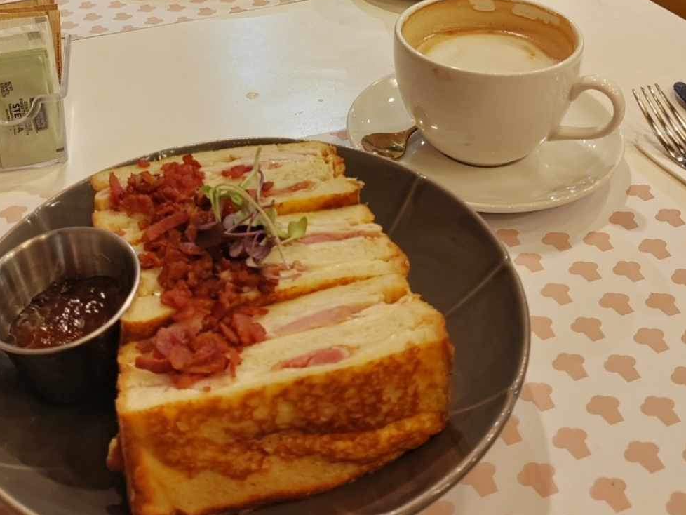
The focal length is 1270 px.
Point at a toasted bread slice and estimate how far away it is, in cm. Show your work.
Location: (285, 414)
Edges: (127, 468), (450, 358)
Apparent size = sqrt((450 - 127)^2 + (468 - 358)^2) = 341 px
Physical size: about 14.3 cm
Depth = focal length * physical size / apparent size = 1270 * 14.3 / 341 = 53.3 cm
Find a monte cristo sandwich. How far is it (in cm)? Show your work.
Location: (264, 333)
Edges: (232, 147), (294, 495)
Apparent size = sqrt((294 - 232)^2 + (495 - 147)^2) = 353 px
Physical size: about 15.4 cm
Depth = focal length * physical size / apparent size = 1270 * 15.4 / 353 = 55.4 cm
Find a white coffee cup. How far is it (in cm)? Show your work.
Location: (496, 92)
Edges: (394, 51), (622, 114)
Apparent size = sqrt((622 - 394)^2 + (114 - 51)^2) = 237 px
Physical size: about 12.7 cm
Depth = focal length * physical size / apparent size = 1270 * 12.7 / 237 = 68.1 cm
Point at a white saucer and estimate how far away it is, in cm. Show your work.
Location: (499, 182)
Edges: (346, 125), (607, 177)
Apparent size = sqrt((607 - 346)^2 + (177 - 125)^2) = 266 px
Physical size: about 14.7 cm
Depth = focal length * physical size / apparent size = 1270 * 14.7 / 266 = 70.2 cm
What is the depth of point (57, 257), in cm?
59.3
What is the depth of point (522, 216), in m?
0.686
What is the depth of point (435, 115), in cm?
68.4
